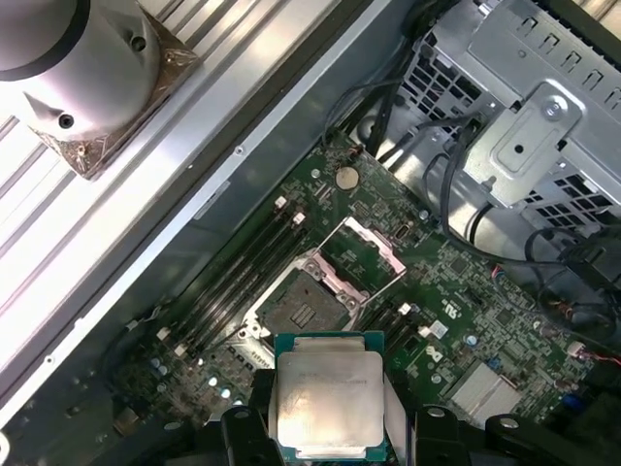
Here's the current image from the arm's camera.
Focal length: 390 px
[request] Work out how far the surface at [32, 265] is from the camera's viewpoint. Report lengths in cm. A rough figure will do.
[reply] 36 cm
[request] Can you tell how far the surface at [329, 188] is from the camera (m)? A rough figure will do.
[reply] 0.34 m
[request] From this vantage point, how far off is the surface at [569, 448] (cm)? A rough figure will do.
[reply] 10 cm
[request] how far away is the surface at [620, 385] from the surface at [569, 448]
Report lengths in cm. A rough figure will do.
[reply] 28 cm
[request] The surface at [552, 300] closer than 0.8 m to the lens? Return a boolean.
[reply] True
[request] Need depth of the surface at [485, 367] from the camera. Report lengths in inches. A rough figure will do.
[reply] 13 in
